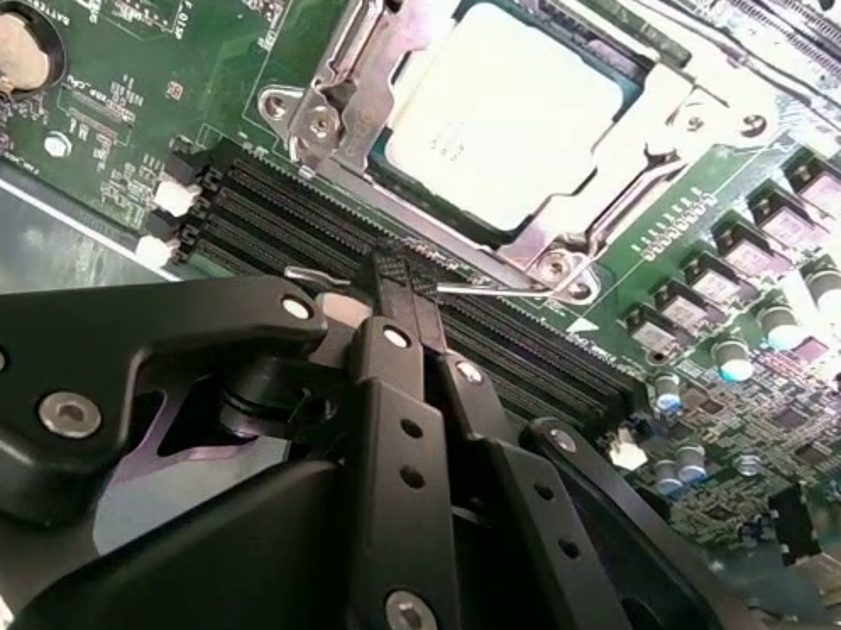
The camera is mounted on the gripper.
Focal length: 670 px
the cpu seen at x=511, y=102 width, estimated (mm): 44
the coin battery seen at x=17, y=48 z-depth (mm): 170
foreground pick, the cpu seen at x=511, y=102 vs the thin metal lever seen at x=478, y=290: cpu
